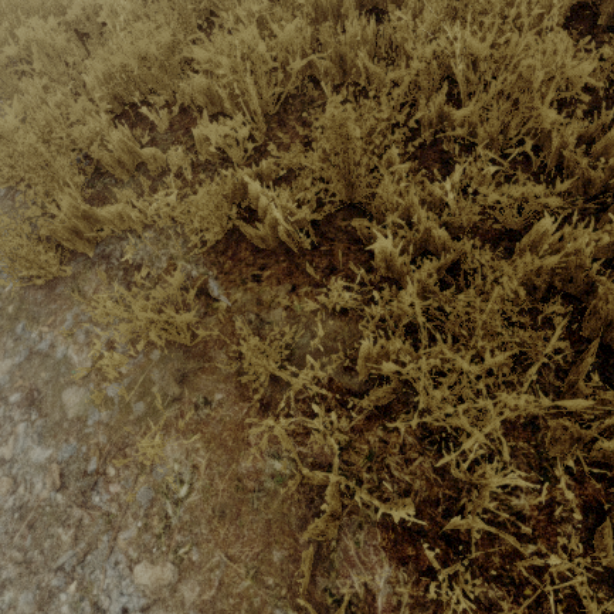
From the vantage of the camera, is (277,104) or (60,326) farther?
(277,104)

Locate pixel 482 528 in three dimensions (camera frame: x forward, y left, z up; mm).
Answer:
(1868, -624, -789)

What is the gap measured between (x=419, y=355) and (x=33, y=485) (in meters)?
2.08

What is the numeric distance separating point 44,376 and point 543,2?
3750 mm

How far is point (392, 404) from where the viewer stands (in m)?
2.24

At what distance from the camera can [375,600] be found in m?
1.97

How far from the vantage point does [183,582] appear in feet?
6.86

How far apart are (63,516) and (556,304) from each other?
2560mm

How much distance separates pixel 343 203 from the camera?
9.00 feet

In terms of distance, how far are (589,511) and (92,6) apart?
5182mm

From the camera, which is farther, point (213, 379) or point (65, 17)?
point (65, 17)

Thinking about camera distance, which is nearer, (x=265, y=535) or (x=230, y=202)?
(x=265, y=535)

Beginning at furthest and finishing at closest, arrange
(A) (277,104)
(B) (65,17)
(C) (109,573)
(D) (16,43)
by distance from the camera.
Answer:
(D) (16,43), (B) (65,17), (A) (277,104), (C) (109,573)

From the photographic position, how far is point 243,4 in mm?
3272

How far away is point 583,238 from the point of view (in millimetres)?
1971

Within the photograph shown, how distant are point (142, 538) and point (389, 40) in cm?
346

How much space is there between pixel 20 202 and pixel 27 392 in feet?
5.34

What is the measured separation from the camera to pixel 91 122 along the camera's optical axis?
3056mm

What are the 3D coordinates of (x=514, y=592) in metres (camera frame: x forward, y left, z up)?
(1.92, -0.74, -1.02)

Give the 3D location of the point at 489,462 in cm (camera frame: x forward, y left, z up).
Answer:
(209, -74, -63)

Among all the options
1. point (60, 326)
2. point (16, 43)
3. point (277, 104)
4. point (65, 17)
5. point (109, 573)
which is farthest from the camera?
point (16, 43)

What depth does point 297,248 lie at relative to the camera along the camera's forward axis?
2641 millimetres

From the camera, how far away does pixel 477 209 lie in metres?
2.25
